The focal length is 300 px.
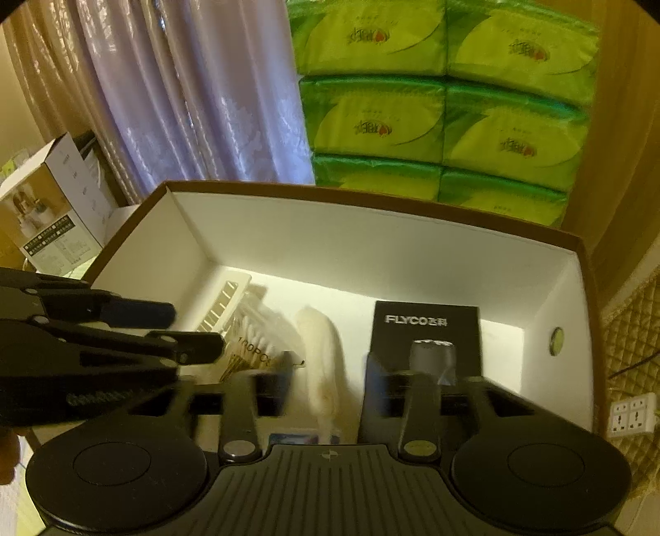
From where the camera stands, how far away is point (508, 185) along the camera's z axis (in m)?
0.241

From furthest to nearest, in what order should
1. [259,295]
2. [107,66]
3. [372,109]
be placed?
[107,66] > [259,295] > [372,109]

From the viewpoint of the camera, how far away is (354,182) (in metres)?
0.303

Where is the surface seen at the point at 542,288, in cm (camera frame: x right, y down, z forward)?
(15.8, 0.3, 18.9)

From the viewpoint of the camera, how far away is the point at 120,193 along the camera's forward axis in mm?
1268

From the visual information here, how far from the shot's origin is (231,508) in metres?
0.040

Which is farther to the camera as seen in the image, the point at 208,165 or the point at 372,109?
the point at 208,165

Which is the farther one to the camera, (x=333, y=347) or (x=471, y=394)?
(x=333, y=347)

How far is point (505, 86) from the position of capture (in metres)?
0.178

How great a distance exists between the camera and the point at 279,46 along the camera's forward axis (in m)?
0.841

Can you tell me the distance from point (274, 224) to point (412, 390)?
190 mm

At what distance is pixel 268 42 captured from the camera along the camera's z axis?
82.6cm

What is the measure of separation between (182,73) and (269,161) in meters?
0.556

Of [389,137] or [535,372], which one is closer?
[535,372]

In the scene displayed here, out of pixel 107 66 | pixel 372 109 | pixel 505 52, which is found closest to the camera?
pixel 505 52

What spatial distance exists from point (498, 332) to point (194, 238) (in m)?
0.308

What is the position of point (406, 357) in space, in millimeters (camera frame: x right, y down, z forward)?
(52, 49, 198)

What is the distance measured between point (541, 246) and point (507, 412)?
0.468ft

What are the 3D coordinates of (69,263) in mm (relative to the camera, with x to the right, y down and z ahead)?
(-415, -34, 361)

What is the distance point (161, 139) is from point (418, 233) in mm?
1357

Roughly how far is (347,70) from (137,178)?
1.473m

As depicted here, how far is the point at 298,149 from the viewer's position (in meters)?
1.185

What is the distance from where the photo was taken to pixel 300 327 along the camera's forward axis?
267 mm
